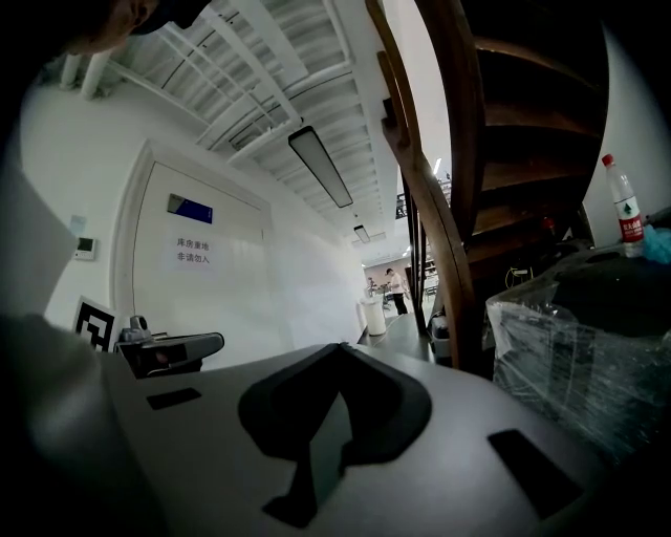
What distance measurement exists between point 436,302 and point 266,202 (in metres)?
2.02

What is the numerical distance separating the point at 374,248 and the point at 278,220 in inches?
168.20

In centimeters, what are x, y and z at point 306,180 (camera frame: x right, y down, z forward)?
(-41.0, -106.2, 180.3)

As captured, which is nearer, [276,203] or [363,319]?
[276,203]

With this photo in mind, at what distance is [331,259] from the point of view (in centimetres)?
275.0

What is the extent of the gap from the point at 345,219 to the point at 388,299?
10.541ft

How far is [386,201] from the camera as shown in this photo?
2.59m

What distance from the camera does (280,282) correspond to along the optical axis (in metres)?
1.32

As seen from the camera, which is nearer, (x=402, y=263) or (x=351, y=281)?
(x=351, y=281)

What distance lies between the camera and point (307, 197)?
215.5cm

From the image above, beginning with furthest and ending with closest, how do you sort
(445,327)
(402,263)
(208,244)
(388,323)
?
(402,263), (388,323), (445,327), (208,244)

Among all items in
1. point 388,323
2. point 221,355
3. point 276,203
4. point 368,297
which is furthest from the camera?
point 368,297

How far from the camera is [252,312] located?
0.95m

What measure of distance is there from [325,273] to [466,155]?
2068mm

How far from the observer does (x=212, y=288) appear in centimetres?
72.8

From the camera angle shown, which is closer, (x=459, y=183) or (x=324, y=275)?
(x=459, y=183)

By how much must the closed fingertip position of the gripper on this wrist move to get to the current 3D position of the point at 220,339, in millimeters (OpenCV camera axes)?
(-150, 43, 63)

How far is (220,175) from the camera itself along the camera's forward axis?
887mm

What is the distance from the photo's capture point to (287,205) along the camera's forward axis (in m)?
1.74

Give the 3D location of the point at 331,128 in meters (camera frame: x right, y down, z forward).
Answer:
(-0.072, -1.243, 1.159)

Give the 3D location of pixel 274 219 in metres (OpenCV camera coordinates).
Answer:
(-0.635, -0.454, 1.436)

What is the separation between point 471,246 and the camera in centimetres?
88.7

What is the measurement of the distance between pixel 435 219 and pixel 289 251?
1.31 m

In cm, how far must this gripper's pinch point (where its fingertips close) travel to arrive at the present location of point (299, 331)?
143.2

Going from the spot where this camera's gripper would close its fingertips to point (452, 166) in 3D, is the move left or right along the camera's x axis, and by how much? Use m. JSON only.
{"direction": "right", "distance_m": 0.542}

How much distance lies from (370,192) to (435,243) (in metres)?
1.89

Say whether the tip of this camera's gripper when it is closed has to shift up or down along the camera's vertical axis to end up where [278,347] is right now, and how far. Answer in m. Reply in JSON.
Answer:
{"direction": "down", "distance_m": 0.557}
